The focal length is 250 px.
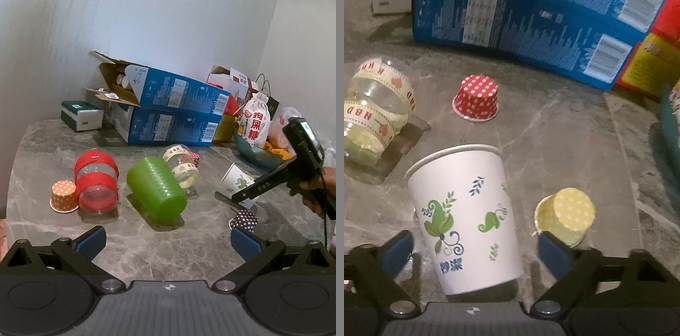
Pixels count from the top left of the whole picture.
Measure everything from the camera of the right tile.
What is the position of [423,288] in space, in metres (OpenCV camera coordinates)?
(-0.057, 0.082, 0.146)

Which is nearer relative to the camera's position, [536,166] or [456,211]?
[456,211]

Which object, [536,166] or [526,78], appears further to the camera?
[526,78]

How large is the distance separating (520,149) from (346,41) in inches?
12.33

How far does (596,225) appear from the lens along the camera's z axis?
0.209 meters

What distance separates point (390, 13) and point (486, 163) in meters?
0.396

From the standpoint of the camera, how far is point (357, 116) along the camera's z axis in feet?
0.485

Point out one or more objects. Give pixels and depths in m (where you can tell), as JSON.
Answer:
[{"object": "taped clear jar", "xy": [374, 110]}, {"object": "grey marble table", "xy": [562, 140], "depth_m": 0.256}]

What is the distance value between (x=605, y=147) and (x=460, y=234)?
20.8 cm

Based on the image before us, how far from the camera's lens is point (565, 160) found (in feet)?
0.792

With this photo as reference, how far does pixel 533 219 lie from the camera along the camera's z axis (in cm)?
19.7

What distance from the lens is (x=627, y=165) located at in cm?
26.4

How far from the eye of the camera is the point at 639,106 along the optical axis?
13.71 inches

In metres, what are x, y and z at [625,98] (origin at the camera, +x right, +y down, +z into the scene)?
(0.181, -0.108, 0.349)

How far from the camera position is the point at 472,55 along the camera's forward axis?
0.307 m

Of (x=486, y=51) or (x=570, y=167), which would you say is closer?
(x=570, y=167)

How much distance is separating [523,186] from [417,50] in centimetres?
23.6

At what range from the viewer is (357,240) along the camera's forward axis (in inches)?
5.85
